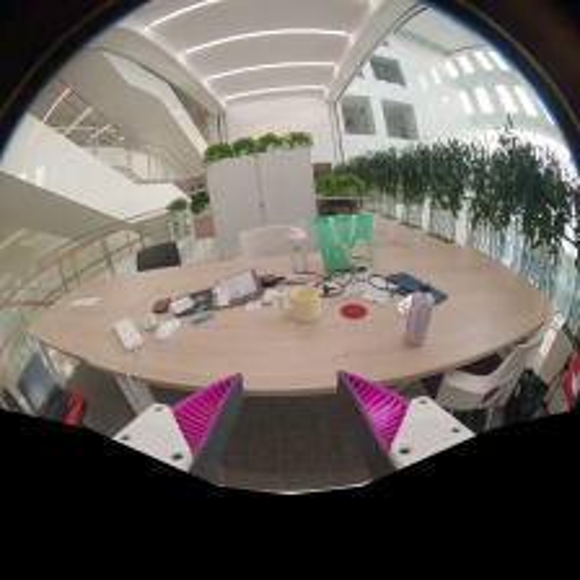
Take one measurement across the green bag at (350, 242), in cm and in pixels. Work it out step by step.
Physical size ≈ 24.0 cm
Edges: (319, 242), (371, 242)
Size in the image = 371 - 319 = 52 px
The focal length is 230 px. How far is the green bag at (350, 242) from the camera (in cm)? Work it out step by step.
Distance from the camera = focal length × physical size / size in the image = 230 × 24.0 / 52 = 106.2 cm
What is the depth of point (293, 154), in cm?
285.9
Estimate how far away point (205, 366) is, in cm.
55.5
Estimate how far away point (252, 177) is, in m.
3.008
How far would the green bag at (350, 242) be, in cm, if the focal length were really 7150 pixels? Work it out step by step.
Distance from the camera = focal length × physical size / size in the image = 7150 × 24.0 / 52 = 3300.0 cm
